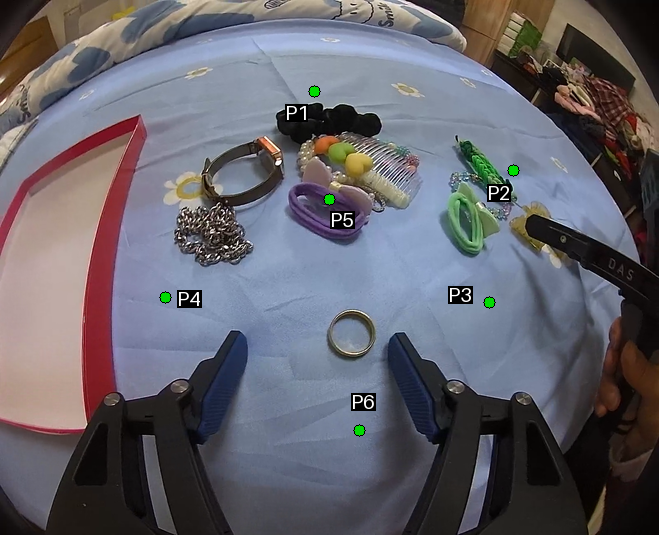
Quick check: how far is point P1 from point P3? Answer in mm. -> 288
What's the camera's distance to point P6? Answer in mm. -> 98
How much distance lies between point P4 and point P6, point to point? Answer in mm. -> 121
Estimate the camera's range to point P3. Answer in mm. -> 137
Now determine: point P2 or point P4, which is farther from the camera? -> point P2
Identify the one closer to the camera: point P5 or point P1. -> point P5
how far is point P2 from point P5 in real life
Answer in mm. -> 265
